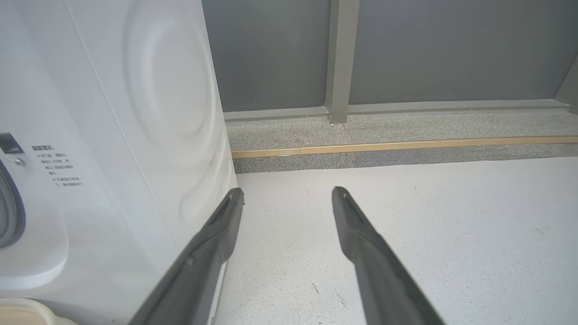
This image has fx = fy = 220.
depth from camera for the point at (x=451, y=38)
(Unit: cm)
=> 102.7 centimetres.
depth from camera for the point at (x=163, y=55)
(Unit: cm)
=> 33.7 centimetres.
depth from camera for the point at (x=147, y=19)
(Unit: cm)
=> 29.8 centimetres.
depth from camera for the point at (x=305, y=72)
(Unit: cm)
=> 110.0 centimetres.
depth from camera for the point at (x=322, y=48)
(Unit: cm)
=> 104.5 centimetres.
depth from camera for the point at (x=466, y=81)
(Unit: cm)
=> 114.7 centimetres.
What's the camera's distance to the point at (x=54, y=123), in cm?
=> 18.4 centimetres.
